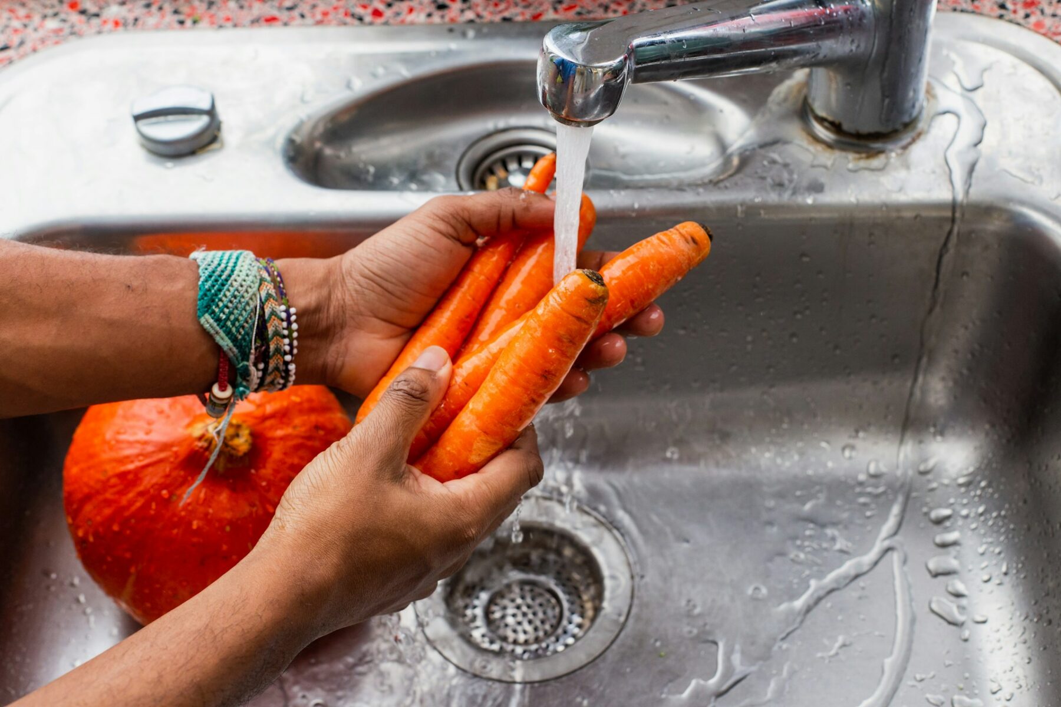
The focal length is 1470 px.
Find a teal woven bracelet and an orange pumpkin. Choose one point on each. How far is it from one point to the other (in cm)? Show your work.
Teal woven bracelet: at (231, 309), depth ~ 76.2 cm
Orange pumpkin: at (160, 473), depth ~ 77.9 cm
Difference in the image plane ~ 9.6 cm
Depth difference = 77.9 - 76.2 = 1.7 cm
Straight-line distance = sqrt(difference in the image plane**2 + depth difference**2) = sqrt(9.6**2 + 1.7**2) = 9.7 cm
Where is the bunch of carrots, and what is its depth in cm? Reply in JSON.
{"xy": [525, 332], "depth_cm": 71.7}
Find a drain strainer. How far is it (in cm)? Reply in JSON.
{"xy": [533, 598], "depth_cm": 87.0}
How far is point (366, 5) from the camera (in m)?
0.957
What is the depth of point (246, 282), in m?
0.766
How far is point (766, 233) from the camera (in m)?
0.837
